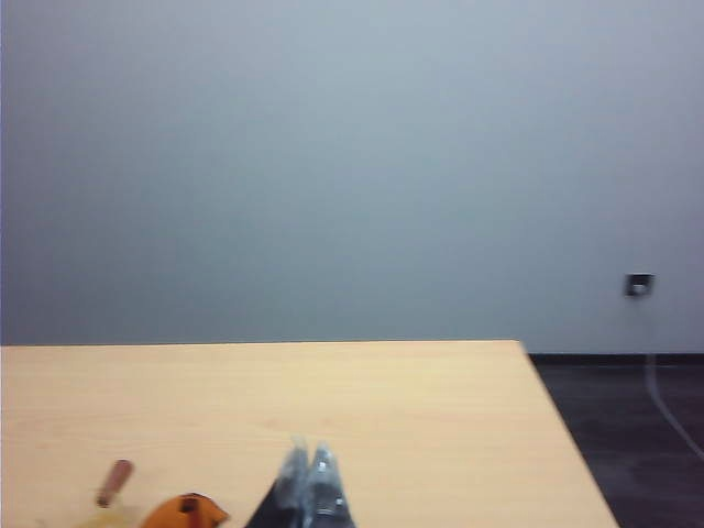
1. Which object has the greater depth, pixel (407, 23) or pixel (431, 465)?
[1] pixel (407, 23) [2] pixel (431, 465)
[1]
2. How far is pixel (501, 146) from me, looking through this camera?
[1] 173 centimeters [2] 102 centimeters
[1]
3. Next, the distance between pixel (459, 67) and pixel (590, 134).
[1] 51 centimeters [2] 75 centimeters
[1]
